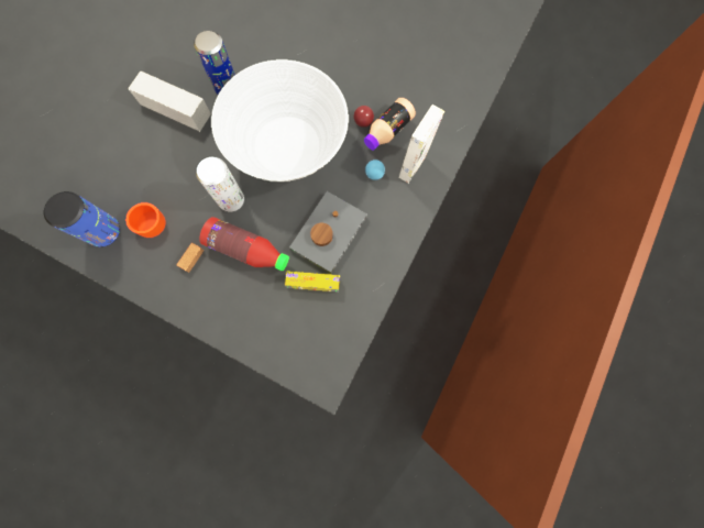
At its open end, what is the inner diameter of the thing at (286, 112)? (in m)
0.24 m

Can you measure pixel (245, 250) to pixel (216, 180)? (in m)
0.13 m

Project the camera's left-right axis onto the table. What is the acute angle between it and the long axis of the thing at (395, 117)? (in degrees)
48 degrees

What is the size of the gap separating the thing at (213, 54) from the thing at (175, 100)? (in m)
0.04 m

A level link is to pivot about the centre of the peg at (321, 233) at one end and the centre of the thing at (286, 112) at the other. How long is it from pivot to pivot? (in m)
0.22 m

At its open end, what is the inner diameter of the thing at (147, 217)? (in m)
0.05 m

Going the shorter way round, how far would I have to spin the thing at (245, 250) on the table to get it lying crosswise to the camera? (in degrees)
23 degrees

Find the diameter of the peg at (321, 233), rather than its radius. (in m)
0.04 m

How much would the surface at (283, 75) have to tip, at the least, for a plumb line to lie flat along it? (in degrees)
26 degrees

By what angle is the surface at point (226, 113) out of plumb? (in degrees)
26 degrees

